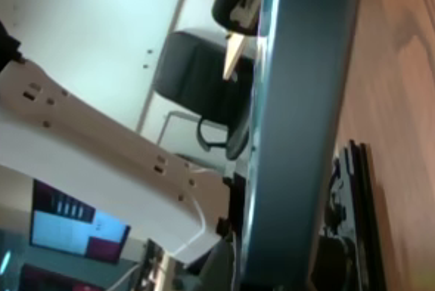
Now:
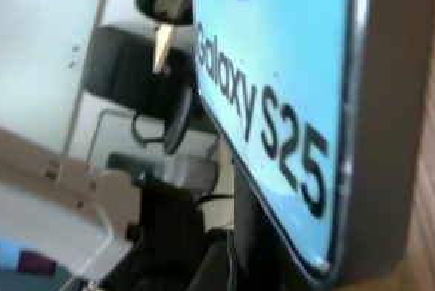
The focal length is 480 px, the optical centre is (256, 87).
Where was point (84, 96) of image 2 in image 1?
[154, 97]
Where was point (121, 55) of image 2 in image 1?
[192, 60]
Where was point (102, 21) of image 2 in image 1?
[177, 26]
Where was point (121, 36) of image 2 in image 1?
[194, 42]
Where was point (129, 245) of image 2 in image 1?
[218, 238]
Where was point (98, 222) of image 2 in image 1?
[194, 214]
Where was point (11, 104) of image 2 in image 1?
[87, 99]
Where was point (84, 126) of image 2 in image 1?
[151, 125]
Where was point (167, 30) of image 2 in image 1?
[238, 39]
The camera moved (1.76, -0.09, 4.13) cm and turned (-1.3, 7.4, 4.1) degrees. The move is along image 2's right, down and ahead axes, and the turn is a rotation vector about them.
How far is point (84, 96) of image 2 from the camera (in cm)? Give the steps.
Match in image 1: (154, 97)
Lens distortion: small
With the camera's turn undone = (154, 97) rotated by (1.3, -7.4, -4.1) degrees = (88, 96)
Parallax in x = 88 - 84 = 4 px, too small to triangulate
Depth by eye ≈ 324.3 cm
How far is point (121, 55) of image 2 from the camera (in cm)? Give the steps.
Match in image 1: (192, 60)
Lens distortion: small
With the camera's turn undone = (192, 60) rotated by (1.3, -7.4, -4.1) degrees = (125, 55)
Parallax in x = 125 - 121 = 4 px, too small to triangulate
Depth by eye ≈ 289.3 cm
